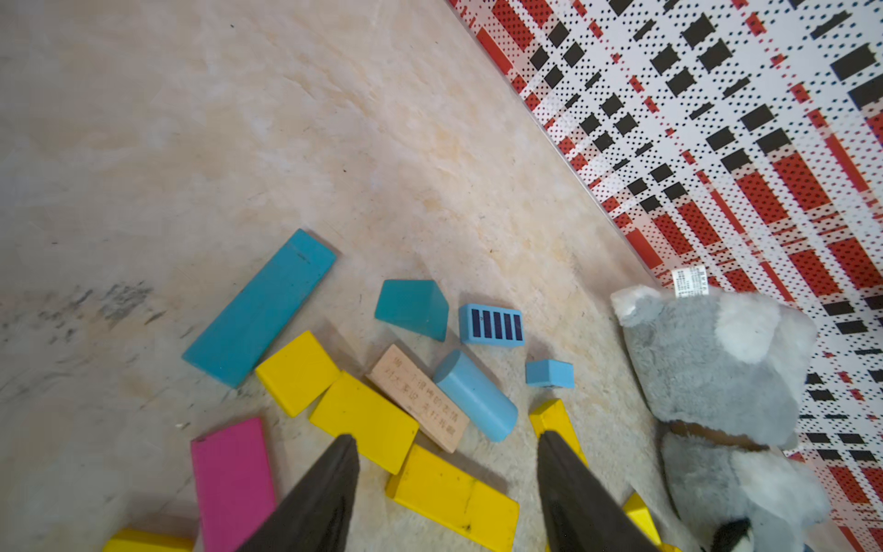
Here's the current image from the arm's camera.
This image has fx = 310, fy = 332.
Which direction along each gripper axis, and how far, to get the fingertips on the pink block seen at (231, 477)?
10.0 cm to the left, then 5.5 cm down, then 2.5 cm forward.
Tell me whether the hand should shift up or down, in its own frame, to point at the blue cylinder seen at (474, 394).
Down.
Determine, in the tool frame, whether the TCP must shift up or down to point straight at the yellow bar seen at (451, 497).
Down.
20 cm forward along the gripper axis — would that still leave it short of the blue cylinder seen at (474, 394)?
No.
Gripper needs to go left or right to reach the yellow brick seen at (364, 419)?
Left.
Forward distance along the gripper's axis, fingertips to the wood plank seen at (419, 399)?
Roughly 8.4 cm.
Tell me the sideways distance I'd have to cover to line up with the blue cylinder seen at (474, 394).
1.9 cm to the right.
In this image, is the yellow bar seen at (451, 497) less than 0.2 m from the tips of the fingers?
Yes.
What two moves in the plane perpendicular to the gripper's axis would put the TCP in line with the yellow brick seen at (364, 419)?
4.8 cm to the left, then 6.6 cm down.
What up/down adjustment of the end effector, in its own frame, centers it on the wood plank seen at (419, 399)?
7.2 cm down.
